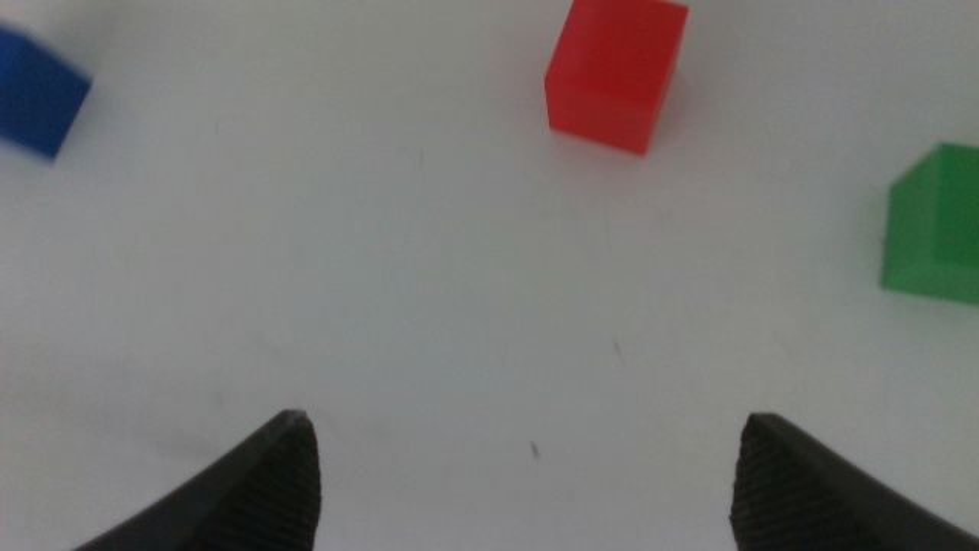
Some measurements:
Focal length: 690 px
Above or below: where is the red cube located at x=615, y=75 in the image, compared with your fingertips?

above

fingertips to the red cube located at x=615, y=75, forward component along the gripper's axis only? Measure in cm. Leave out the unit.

21.3

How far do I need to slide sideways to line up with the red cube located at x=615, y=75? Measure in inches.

right: 1.9

